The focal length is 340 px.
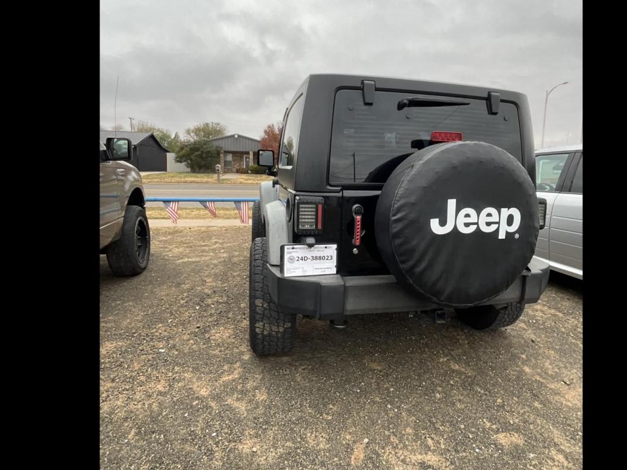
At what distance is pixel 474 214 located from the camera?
67.3 inches

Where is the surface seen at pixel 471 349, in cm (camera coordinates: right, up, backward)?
(126, -91, -268)

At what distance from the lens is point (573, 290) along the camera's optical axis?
3873mm

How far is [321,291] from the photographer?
1.97 meters

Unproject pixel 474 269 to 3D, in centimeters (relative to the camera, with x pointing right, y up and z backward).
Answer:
(85, -18, -175)

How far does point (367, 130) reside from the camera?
2063 mm

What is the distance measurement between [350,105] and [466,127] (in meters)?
0.84

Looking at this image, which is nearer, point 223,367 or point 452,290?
point 452,290

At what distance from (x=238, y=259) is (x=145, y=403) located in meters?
3.17

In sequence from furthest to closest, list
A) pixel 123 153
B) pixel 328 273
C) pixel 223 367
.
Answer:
pixel 123 153
pixel 223 367
pixel 328 273

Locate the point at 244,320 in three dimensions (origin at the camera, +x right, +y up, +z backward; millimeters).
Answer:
(-628, -770, -3255)

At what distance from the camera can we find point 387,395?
2.21m

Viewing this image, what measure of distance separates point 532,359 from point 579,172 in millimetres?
2251

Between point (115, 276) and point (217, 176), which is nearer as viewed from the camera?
point (115, 276)

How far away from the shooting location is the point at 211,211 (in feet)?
29.4

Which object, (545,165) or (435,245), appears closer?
(435,245)

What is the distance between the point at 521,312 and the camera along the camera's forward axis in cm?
260

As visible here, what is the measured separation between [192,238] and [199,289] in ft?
9.69

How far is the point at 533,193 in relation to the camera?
1.82m

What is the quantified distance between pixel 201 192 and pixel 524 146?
1746cm

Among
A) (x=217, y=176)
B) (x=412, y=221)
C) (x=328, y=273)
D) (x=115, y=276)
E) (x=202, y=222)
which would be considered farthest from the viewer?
(x=217, y=176)

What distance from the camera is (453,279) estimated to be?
1747 millimetres

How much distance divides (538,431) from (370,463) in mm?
991
